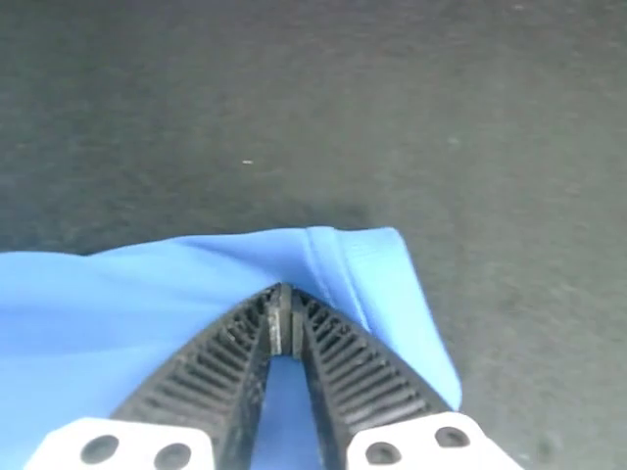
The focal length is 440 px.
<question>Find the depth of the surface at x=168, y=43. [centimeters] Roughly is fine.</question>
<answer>14</answer>
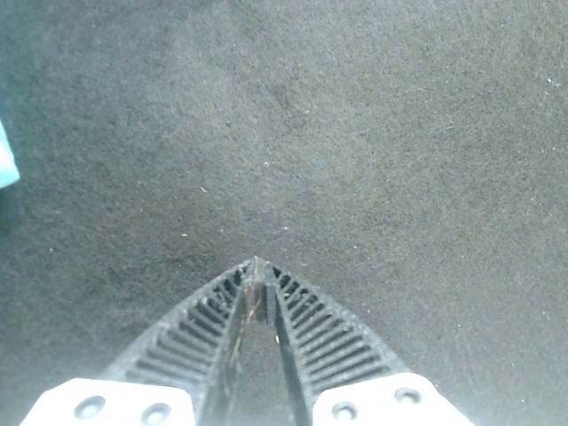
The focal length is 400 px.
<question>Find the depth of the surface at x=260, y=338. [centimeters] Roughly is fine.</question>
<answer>14</answer>
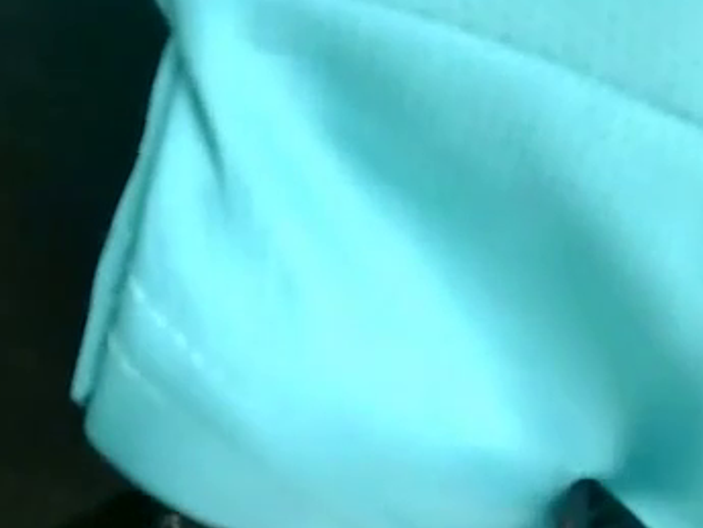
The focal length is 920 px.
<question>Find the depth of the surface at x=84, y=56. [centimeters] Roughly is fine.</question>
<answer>10</answer>
